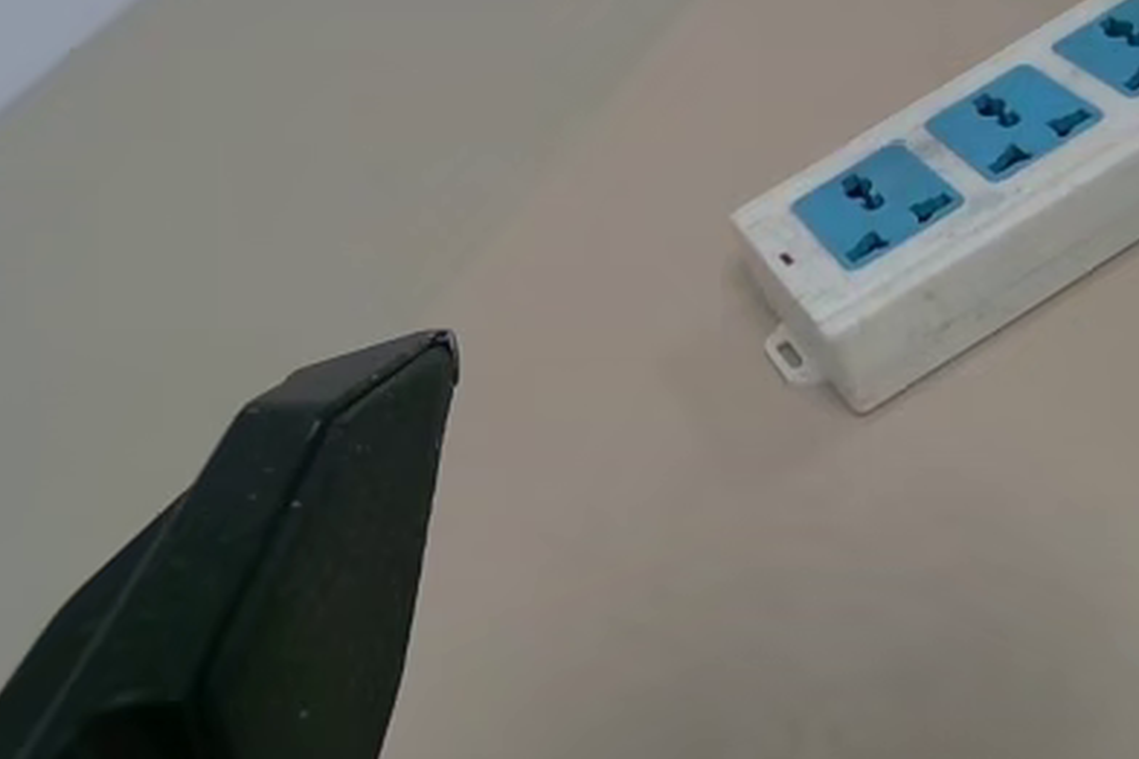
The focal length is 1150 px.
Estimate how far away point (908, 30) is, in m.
0.38
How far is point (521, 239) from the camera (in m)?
0.38
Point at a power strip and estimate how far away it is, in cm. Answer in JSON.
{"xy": [1000, 187], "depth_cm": 27.9}
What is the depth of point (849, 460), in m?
0.28
